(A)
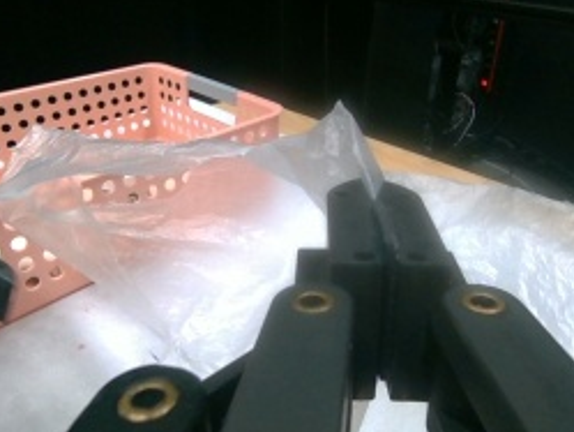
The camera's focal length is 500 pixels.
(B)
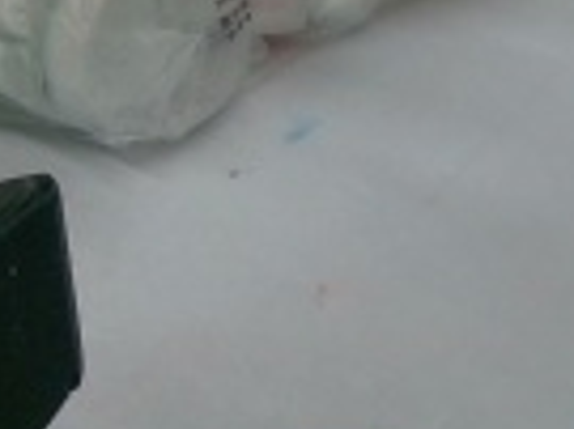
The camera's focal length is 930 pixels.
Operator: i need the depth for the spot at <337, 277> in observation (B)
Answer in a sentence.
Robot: The camera's distance to the spot at <337, 277> in observation (B) comes out to 0.7 ft.
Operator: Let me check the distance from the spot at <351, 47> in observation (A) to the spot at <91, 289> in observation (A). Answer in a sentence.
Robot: A string stretched from the spot at <351, 47> in observation (A) to the spot at <91, 289> in observation (A) would measure 4.8 ft.
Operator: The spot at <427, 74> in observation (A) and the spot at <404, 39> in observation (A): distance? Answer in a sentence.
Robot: The Euclidean distance from the spot at <427, 74> in observation (A) to the spot at <404, 39> in observation (A) measures 0.6 ft.
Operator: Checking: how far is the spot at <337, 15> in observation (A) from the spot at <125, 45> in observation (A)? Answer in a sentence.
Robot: The straight-line distance between the spot at <337, 15> in observation (A) and the spot at <125, 45> in observation (A) is 2.2 ft.
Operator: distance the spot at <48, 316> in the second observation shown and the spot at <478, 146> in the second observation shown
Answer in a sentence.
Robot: Measured in 3D, the distance from the spot at <48, 316> in the second observation shown to the spot at <478, 146> in the second observation shown is 0.5 ft.
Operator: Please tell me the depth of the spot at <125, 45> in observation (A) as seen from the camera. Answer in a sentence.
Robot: Judging by eye, the spot at <125, 45> in observation (A) is 4.1 ft from the camera.
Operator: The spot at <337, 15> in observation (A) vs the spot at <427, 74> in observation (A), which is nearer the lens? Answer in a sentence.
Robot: For the spot at <337, 15> in observation (A) versus the spot at <427, 74> in observation (A), closer to the camera is the spot at <337, 15> in observation (A).
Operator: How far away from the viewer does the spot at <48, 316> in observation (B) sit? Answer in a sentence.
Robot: Seen from the camera, the spot at <48, 316> in observation (B) lies at a depth of 0.3 ft.
